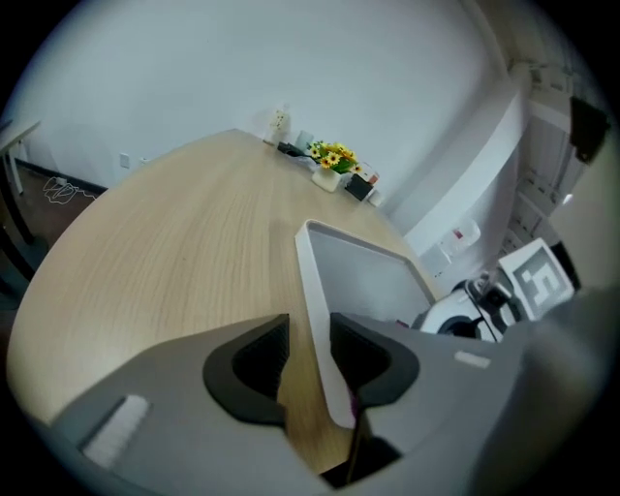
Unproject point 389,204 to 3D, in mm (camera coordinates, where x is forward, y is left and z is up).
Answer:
(1115, -668, 343)

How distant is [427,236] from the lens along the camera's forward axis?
108.6 centimetres

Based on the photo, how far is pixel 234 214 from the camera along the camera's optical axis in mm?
196

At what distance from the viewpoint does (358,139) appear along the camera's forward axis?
72.6cm

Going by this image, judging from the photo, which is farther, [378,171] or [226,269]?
[378,171]

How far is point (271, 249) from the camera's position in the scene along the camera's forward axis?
0.188 m

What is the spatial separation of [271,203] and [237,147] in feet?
1.042

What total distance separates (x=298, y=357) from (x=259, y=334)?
0.076 metres

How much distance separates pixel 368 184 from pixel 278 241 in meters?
0.681

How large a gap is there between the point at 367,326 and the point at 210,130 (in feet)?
3.204

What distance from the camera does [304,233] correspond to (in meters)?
0.200

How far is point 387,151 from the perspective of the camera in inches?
31.08

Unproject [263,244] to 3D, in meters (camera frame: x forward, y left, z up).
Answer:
(0.187, 0.061, 0.002)

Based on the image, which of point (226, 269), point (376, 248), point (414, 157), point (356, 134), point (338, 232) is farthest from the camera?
point (414, 157)

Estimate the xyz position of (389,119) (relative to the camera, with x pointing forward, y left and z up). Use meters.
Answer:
(0.641, -0.472, 0.749)

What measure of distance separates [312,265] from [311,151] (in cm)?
44.7

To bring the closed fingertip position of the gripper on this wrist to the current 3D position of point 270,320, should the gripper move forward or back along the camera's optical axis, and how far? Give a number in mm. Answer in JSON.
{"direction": "back", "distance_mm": 24}

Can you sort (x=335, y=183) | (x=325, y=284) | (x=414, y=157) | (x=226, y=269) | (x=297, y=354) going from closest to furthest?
(x=297, y=354)
(x=226, y=269)
(x=325, y=284)
(x=335, y=183)
(x=414, y=157)

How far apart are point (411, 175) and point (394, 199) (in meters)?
0.227

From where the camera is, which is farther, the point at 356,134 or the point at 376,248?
the point at 356,134

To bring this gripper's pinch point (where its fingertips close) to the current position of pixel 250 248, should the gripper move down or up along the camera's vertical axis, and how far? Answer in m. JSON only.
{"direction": "up", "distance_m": 0.050}

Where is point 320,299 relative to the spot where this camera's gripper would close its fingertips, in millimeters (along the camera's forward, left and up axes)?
(29, -2, 0)

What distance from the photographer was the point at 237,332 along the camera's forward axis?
0.064 metres

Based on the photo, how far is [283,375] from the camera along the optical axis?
9.7 centimetres

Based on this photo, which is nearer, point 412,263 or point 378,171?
point 412,263

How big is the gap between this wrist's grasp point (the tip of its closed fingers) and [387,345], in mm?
63

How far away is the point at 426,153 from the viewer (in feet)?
2.649
